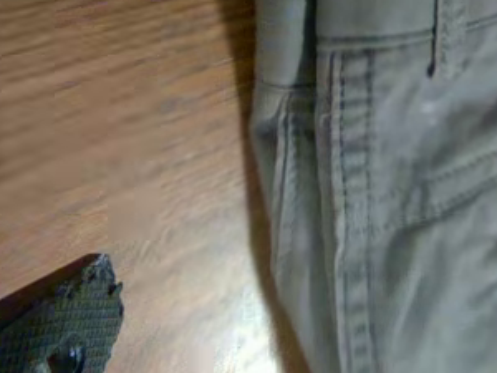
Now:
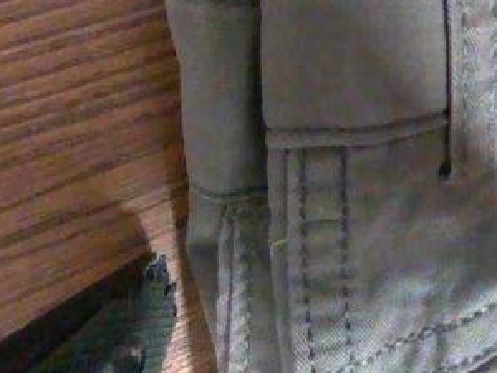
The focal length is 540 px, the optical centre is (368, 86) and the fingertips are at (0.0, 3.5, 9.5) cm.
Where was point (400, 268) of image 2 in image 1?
[400, 137]
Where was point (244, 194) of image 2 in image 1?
[297, 87]
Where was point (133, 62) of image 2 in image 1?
out of view
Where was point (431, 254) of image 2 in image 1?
[420, 129]
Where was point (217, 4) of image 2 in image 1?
out of view
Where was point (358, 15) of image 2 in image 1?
out of view
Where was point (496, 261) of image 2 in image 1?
[459, 138]
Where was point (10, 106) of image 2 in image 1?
[140, 23]
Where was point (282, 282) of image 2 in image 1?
[326, 143]
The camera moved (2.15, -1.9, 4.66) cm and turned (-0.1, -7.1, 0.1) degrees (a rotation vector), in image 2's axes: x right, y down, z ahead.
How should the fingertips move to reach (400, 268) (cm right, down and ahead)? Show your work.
Match in image 1: (400, 137)
Lens distortion: small
Corrected for the turn = (400, 137) rotated by (0.1, 7.1, -0.1) degrees = (468, 137)
Disparity in y = 137 - 268 = -131 px
Pixels from centre = 137 - 86 = 51 px
Depth = (focal length · move down - pixels from centre · move ahead) / disparity = (540 · (-1.9) - 51 · 4.66) / (-131) = (-1026 - 237.66) / (-131) = -1263.66 / (-131) = 9.6 cm
Right of the camera = (x - centre x) · depth / focal length = (400 - 368) · 9.6 / 540 = 0.6 cm
Down from the camera = (y - centre y) · depth / focal length = (268 - 86) · 9.6 / 540 = 3.2 cm
Offset = (right, down, depth) - fingertips = (0.6, 3.2, 9.6) - (0.0, 3.5, 9.5) = (0.6, -0.3, 0.1) cm
Would closing now pinch that exact spot? yes
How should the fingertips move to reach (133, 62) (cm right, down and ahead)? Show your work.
Match in image 1: out of view, so can't triangulate
Estimated depth ≈ 9.9 cm
Right of the camera = (x - centre x) · depth / focal length = (133 - 368) · 9.9 / 540 = -4.3 cm
Down from the camera = (y - centre y) · depth / focal length = (62 - 86) · 9.9 / 540 = -0.4 cm
Offset = (right, down, depth) - fingertips = (-4.3, -0.4, 9.9) - (0.0, 3.5, 9.5) = (-4.3, -3.9, 0.4) cm
Would closing now pinch that exact spot? no
